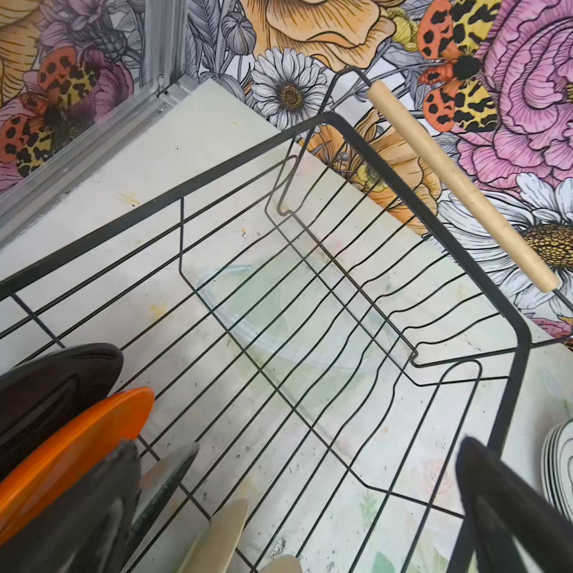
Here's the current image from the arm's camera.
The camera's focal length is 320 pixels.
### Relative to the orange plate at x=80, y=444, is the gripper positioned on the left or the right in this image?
Right.

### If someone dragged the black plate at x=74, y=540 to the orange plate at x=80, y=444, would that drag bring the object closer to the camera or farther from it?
Farther.

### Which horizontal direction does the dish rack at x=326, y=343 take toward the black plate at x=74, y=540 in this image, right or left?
Left.

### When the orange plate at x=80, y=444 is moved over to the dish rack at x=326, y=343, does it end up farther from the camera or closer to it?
Farther.

